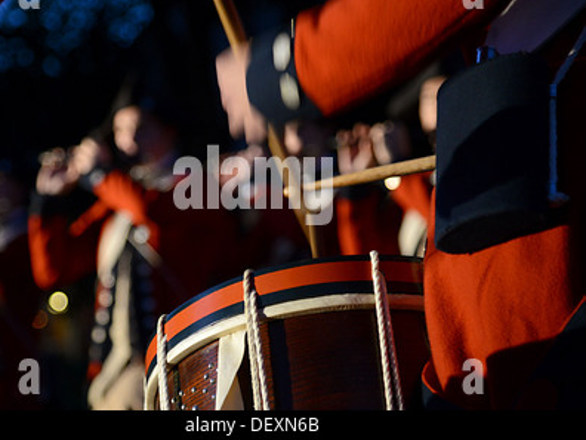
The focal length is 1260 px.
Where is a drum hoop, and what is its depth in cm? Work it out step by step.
Pixel: (277, 314)
Endpoints: (153, 359), (422, 297)
Apparent size = √((422 − 153)² + (359 − 297)²) = 276 px
Real size ≈ 38.6 cm
Depth = focal length × real size ÷ apparent size = 1260 × 38.6 ÷ 276 = 176.2 cm
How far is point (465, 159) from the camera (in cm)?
145.8
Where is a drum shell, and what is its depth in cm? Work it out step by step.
Pixel: (317, 357)
Endpoints: (154, 393), (423, 337)
Apparent size = √((423 − 154)² + (393 − 337)²) = 275 px
Real size ≈ 37.5 cm
Depth = focal length × real size ÷ apparent size = 1260 × 37.5 ÷ 275 = 171.8 cm
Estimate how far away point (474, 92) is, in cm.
148.2
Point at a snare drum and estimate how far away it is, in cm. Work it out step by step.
Pixel: (293, 340)
Endpoints: (148, 366), (423, 313)
Apparent size = √((423 − 148)² + (366 − 313)²) = 280 px
Real size ≈ 38.8 cm
Depth = focal length × real size ÷ apparent size = 1260 × 38.8 ÷ 280 = 174.6 cm
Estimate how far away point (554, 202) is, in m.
1.431
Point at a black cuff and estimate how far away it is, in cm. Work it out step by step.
Pixel: (277, 79)
Endpoints: (265, 33), (289, 120)
Apparent size = √((289 − 265)² + (120 − 33)²) = 90 px
Real size ≈ 11.3 cm
Depth = focal length × real size ÷ apparent size = 1260 × 11.3 ÷ 90 = 158.2 cm
